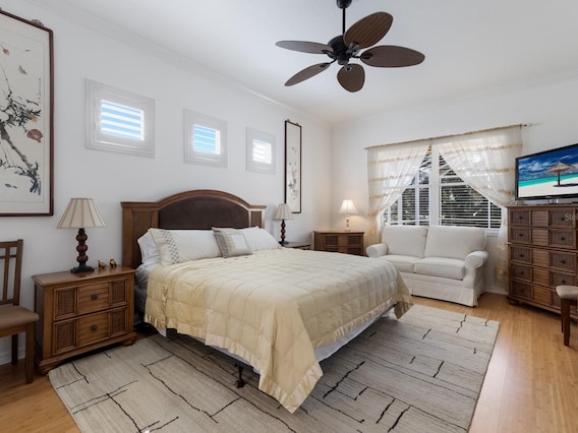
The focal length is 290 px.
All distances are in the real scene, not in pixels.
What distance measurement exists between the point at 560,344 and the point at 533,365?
659mm

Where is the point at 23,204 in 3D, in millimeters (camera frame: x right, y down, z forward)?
(-2220, -98, 2358)

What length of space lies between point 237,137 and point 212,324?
2909 mm

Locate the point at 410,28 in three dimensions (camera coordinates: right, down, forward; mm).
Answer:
(1174, -1822, 2887)

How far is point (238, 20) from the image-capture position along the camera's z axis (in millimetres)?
2733

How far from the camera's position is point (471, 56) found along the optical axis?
3456mm

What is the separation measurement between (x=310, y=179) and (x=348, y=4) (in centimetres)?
343

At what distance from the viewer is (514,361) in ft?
8.06

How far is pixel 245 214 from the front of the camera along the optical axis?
4205 millimetres

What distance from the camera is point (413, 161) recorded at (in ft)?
16.9

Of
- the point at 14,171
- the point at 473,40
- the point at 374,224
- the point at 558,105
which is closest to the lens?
the point at 14,171

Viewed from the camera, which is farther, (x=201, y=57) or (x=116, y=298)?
(x=201, y=57)

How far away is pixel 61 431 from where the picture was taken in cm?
156

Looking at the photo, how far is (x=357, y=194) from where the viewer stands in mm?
5816

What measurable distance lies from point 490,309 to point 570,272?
894mm

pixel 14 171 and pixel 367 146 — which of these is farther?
pixel 367 146

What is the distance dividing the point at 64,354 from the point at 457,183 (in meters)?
5.41

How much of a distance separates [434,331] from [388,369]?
40.0 inches

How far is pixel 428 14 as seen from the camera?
268 centimetres

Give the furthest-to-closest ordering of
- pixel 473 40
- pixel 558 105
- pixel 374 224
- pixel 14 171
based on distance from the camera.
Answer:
pixel 374 224
pixel 558 105
pixel 473 40
pixel 14 171

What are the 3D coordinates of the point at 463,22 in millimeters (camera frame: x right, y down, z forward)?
(1630, -1818, 2810)

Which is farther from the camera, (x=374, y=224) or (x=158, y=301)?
(x=374, y=224)

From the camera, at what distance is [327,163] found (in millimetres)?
6099
